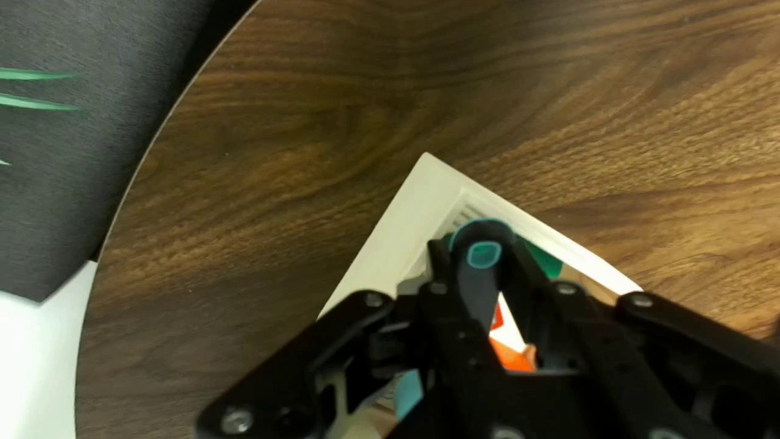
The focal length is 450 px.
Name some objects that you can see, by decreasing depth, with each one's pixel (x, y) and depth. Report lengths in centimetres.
gray sofa: [64, 180], 79.7 cm
green plant: [8, 100], 64.6 cm
white tray: [435, 198], 22.7 cm

